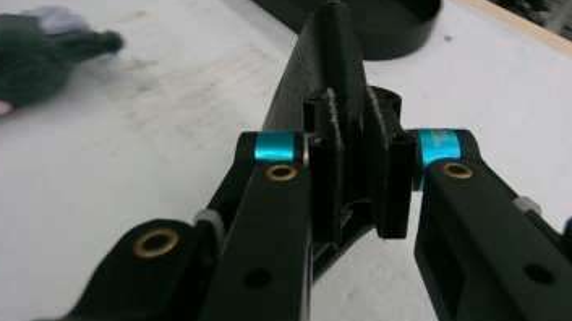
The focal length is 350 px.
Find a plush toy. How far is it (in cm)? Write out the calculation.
Pixel: (33, 44)
Edges: (32, 11), (53, 92)
Size in the image = √((53 - 32)² + (92 - 11)²) = 84 px
Physical size ≈ 5.5 cm
Distance = focal length × physical size / size in the image = 350 × 5.5 / 84 = 22.9 cm
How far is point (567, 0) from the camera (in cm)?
145.6
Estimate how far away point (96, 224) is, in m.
0.195
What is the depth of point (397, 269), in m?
0.195
